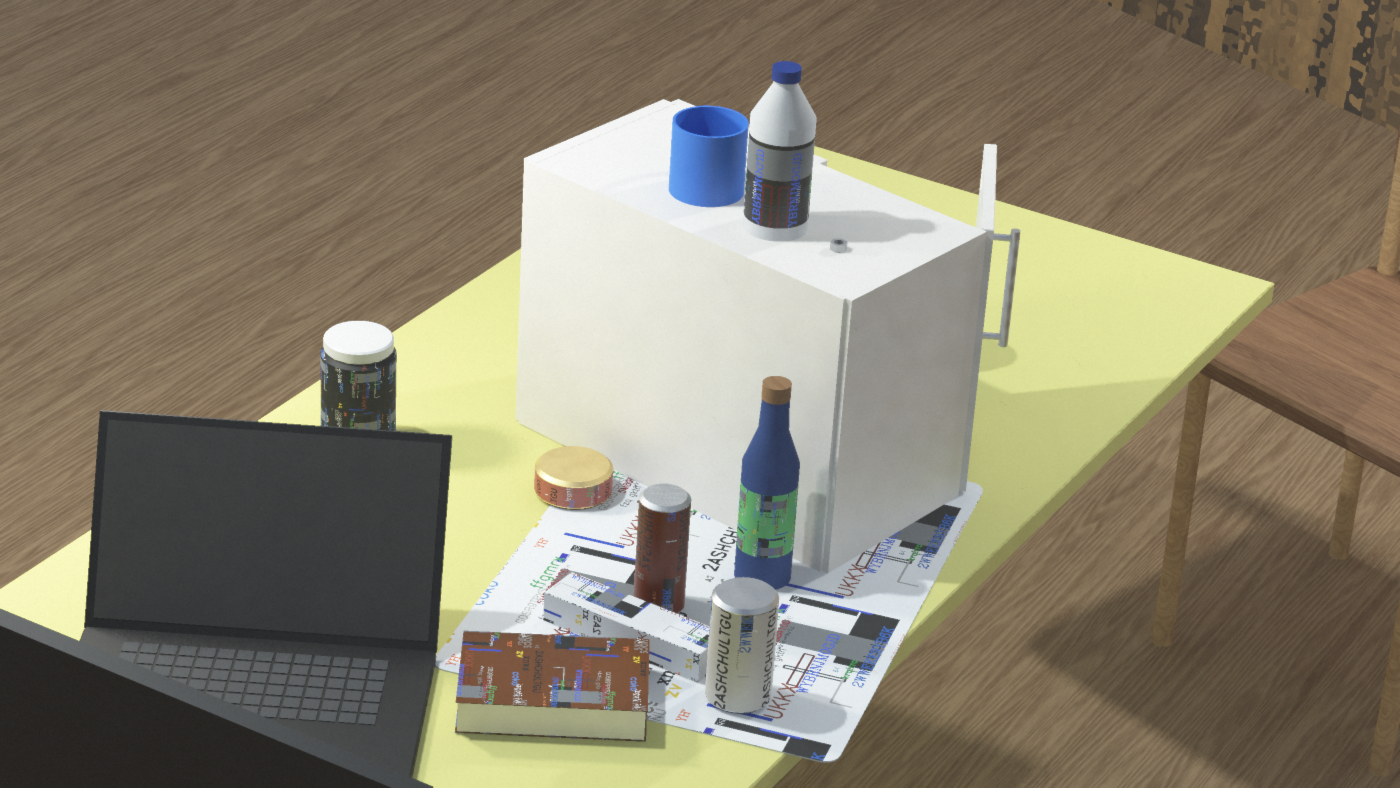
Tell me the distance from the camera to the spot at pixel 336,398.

Approx. 369 cm.

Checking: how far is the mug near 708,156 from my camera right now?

Approx. 357 cm.

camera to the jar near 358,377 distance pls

Approx. 367 cm.

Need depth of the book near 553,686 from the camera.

Approx. 331 cm.

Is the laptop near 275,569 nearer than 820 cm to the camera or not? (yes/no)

Yes.

